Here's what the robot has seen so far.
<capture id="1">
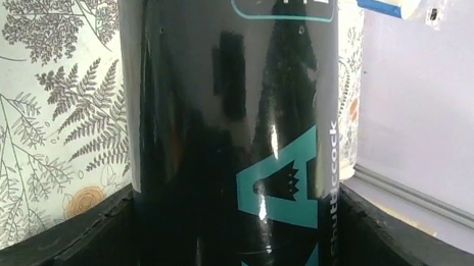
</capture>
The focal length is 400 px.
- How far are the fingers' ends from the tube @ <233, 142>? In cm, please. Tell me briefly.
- Looks like 5.5 centimetres.
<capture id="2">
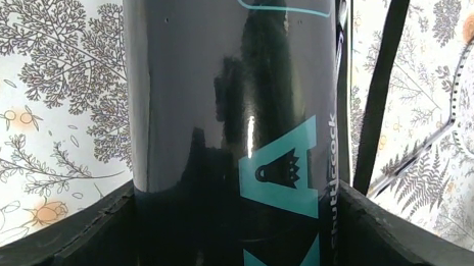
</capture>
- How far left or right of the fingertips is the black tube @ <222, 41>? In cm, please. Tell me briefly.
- Roughly 0.3 centimetres to the left for the black tube @ <222, 41>.
